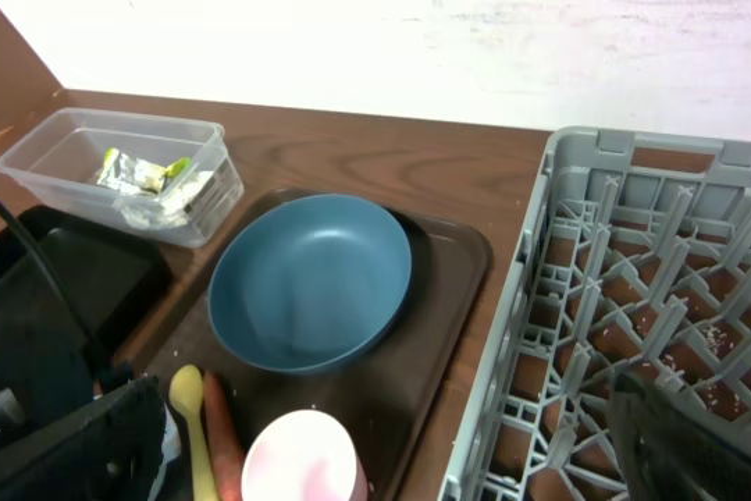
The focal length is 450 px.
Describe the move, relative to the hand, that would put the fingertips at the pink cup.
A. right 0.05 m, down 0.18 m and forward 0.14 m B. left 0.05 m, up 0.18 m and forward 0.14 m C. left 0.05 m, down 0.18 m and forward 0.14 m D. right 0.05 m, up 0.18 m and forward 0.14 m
C.

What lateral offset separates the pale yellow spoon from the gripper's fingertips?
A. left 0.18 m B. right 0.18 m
A.

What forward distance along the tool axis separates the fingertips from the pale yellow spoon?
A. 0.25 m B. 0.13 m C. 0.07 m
A.

